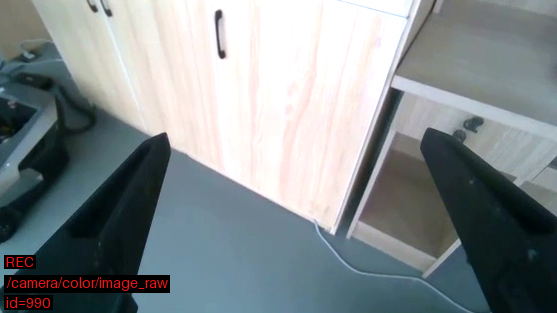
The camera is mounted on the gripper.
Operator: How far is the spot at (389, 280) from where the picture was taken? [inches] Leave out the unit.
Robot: 41
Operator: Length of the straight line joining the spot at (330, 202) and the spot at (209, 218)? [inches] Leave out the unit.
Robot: 18
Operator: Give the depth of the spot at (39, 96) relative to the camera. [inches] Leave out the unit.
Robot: 46
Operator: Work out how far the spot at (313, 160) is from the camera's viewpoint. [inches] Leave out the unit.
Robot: 36
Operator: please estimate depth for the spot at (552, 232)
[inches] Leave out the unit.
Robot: 3
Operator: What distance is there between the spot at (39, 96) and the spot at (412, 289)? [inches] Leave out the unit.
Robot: 58
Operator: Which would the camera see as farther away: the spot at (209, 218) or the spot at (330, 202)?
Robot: spot at (209, 218)
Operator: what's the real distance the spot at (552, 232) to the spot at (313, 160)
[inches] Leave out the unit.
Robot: 33
